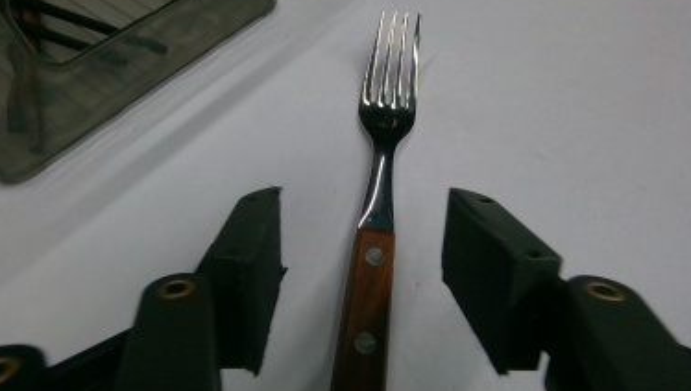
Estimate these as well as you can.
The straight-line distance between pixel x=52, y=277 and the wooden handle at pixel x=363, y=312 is 4 inches.
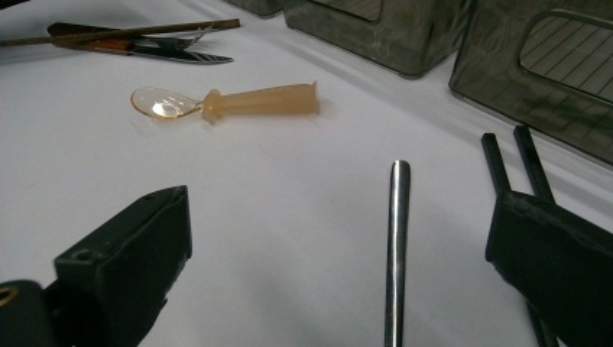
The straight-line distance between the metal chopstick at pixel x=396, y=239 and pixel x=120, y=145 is 7 inches.
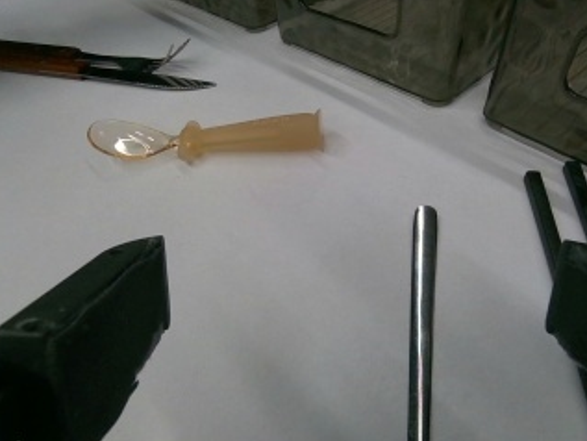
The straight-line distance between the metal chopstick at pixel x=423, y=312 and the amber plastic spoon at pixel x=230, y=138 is 5 inches.
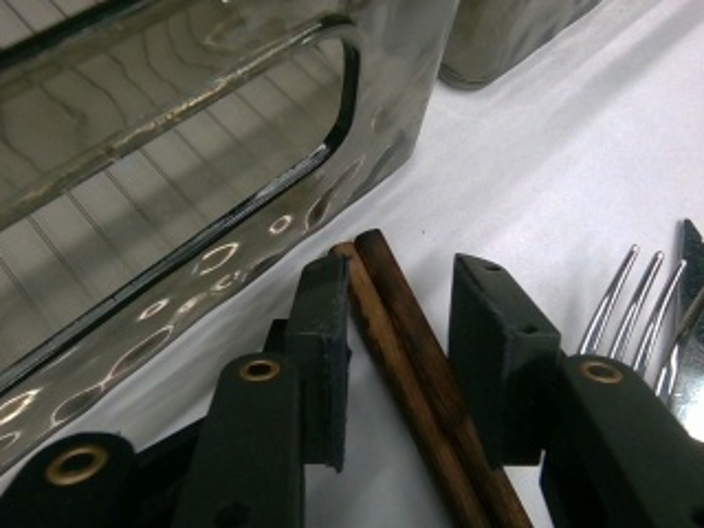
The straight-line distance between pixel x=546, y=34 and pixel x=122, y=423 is 6 inches.
